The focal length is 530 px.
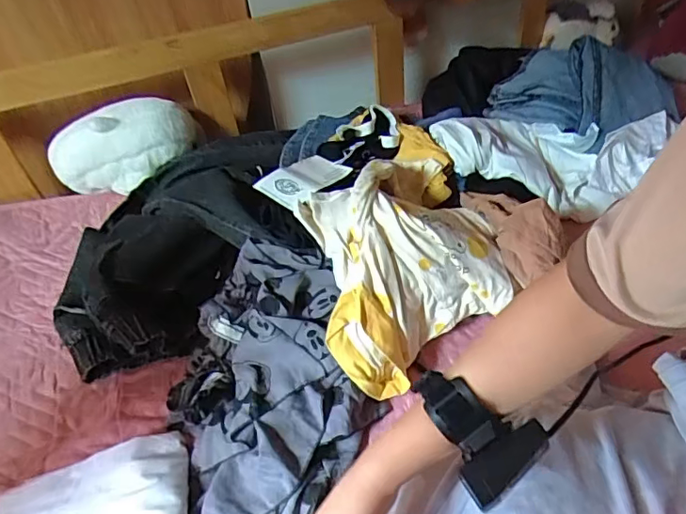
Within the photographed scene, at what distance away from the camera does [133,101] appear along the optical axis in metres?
0.910

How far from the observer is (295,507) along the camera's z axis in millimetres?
533

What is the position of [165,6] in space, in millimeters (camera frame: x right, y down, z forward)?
(-301, -431, 952)

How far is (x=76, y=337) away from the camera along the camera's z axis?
70.7cm

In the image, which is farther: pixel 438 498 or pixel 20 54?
pixel 20 54

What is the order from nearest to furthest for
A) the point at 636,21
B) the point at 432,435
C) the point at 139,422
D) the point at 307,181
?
the point at 432,435 < the point at 139,422 < the point at 307,181 < the point at 636,21

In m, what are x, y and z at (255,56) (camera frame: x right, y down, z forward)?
(-0.153, -0.359, 0.975)

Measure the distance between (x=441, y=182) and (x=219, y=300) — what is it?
383mm

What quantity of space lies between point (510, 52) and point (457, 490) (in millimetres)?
935

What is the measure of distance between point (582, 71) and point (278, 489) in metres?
0.802

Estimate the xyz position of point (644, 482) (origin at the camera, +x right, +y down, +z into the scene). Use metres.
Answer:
(0.249, 0.187, 0.416)

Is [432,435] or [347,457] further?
[347,457]

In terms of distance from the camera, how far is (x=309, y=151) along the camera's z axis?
3.239ft

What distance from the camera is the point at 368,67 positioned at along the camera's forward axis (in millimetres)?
1129

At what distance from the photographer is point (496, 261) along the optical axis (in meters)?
0.690

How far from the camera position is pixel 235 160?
3.152ft

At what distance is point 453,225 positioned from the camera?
27.90 inches

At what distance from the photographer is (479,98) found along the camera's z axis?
110.9 cm

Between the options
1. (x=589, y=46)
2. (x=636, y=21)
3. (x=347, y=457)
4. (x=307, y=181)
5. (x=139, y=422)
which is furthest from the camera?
(x=636, y=21)

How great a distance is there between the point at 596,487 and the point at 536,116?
68.2cm

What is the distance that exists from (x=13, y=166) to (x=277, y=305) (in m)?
0.581

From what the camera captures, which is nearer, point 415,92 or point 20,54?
point 20,54

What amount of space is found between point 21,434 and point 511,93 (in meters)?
0.926
